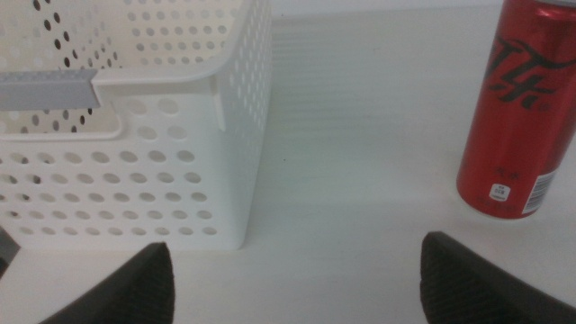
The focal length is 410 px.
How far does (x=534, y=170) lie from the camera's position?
245mm

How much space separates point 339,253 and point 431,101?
0.685 feet

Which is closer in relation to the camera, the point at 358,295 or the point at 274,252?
the point at 358,295

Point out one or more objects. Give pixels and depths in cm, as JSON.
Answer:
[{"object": "can", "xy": [520, 107], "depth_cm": 22.0}]

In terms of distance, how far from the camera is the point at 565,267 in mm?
247

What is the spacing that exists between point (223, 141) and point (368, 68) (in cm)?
29.8

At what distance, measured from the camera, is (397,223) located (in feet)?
0.933

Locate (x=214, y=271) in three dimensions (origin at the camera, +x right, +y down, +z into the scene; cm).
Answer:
(-4.8, 7.2, 26.5)

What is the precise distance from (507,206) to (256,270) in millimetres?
170

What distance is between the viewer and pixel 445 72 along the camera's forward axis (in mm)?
445

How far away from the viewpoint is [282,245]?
0.909ft

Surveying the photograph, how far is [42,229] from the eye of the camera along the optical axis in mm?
269

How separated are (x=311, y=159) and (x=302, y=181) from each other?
28 mm

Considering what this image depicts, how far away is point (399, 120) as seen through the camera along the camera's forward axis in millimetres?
382

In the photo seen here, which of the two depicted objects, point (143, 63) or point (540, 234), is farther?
point (143, 63)

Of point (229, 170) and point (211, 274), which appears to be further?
point (211, 274)

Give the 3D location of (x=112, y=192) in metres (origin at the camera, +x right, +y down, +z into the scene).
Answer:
(-0.102, 0.018, 0.236)

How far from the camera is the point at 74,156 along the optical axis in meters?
0.221
